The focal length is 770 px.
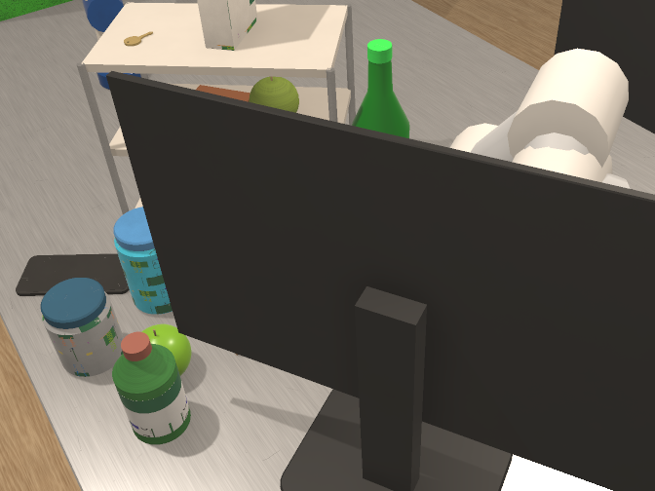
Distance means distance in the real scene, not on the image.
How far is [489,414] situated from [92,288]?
49.9 cm

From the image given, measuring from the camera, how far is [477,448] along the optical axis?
84.2cm

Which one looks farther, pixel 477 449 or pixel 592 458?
pixel 477 449

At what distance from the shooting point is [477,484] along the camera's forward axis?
810 millimetres

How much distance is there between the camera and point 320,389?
92.6 cm

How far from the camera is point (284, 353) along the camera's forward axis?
2.580 ft

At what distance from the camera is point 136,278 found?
3.225 ft

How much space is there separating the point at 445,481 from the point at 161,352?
1.102ft

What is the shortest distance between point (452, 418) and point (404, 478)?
0.339 feet

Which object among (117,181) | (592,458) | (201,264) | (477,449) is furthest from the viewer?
(117,181)

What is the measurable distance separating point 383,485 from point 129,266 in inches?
16.40

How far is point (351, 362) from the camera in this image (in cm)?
74.3

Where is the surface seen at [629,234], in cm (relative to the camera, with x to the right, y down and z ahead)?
(20.0, -0.7, 50.6)

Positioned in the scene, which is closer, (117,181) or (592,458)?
(592,458)

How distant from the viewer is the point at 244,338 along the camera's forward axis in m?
0.80

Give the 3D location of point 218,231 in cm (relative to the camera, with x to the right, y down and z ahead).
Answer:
(-10.0, -1.3, 70.6)

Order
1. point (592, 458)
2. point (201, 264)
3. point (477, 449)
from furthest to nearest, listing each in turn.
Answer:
point (477, 449), point (201, 264), point (592, 458)

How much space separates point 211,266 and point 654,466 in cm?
43.4

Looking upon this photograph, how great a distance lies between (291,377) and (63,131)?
71.5 cm

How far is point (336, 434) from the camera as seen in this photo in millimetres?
865

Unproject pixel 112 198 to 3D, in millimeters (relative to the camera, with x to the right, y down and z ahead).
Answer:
(-342, -75, 1228)

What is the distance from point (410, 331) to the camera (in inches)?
24.81
